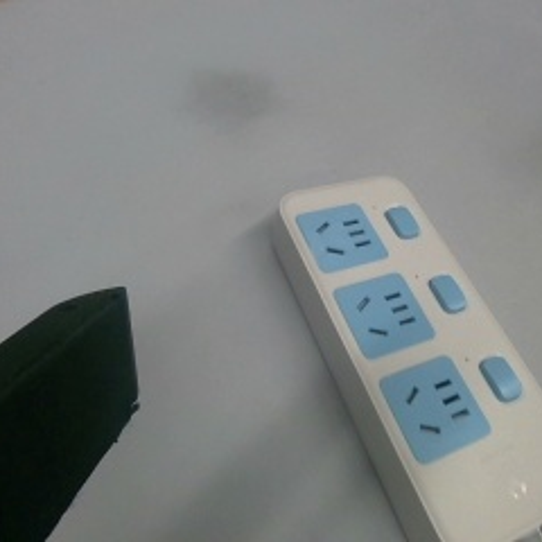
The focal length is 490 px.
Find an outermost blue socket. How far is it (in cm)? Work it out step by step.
Position in the image: (441, 423)
Opposite edges: (414, 366), (456, 450)
Apparent size = √((456 − 414)² + (450 − 366)²) = 94 px
True size ≈ 3.4 cm
Depth = focal length × true size ÷ apparent size = 490 × 3.4 ÷ 94 = 17.7 cm
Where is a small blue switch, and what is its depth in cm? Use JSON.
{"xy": [495, 366], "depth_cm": 19.9}
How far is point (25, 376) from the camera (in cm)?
6.1
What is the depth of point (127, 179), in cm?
25.7
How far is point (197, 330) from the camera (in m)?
0.216
